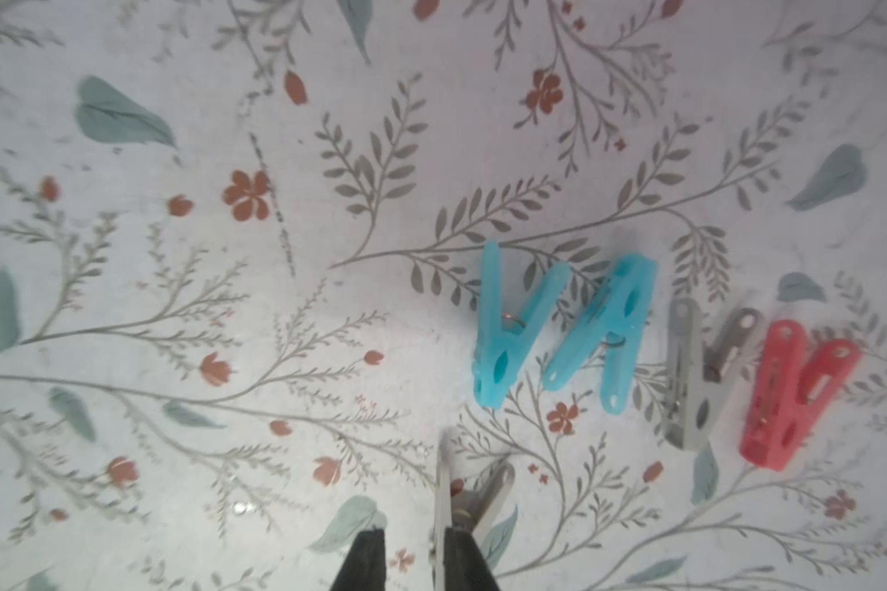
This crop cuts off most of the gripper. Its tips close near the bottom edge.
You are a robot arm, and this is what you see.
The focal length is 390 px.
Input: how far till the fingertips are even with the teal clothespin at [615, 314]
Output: 6.8 centimeters
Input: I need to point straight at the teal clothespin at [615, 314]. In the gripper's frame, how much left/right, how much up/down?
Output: 7.3 centimeters to the right and 3.1 centimeters up
